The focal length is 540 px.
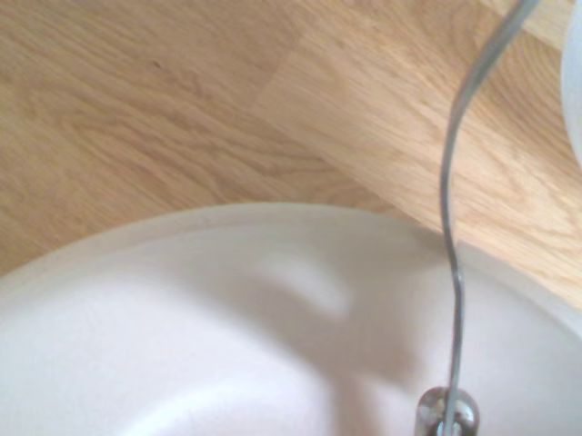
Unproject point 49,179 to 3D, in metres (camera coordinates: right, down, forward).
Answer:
(-0.098, -0.016, 0.217)

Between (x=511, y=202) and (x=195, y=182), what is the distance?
0.126m

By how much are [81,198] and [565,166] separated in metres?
0.194

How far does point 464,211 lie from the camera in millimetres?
218

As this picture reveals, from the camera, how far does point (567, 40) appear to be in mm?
231

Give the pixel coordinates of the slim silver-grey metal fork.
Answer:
(453, 272)

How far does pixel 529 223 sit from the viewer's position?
0.217 meters

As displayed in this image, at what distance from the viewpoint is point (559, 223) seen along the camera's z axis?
21.8cm

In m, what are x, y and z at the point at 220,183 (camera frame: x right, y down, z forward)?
(-0.031, -0.015, 0.218)

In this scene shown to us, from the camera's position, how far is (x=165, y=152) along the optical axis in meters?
0.220

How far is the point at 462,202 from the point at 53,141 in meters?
0.166

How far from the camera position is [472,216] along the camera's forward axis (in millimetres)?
217

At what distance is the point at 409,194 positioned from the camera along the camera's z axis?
8.66 inches

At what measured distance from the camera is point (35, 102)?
0.224m

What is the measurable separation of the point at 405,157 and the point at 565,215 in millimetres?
67
